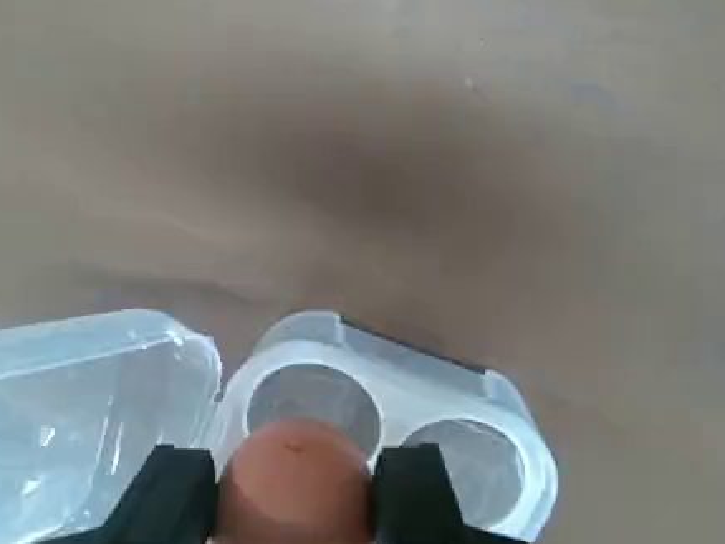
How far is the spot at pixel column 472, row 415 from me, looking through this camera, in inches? 7.4 in.
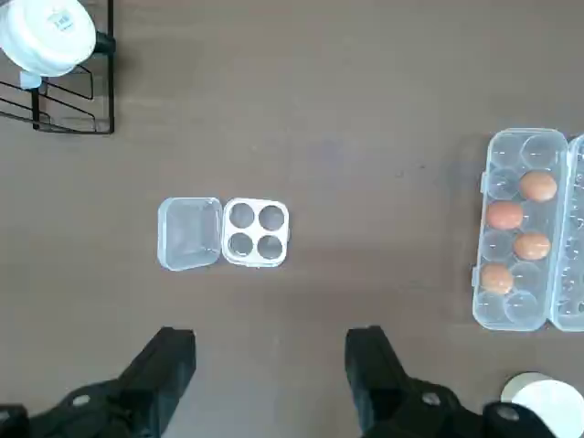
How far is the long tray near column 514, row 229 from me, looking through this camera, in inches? 20.9 in.
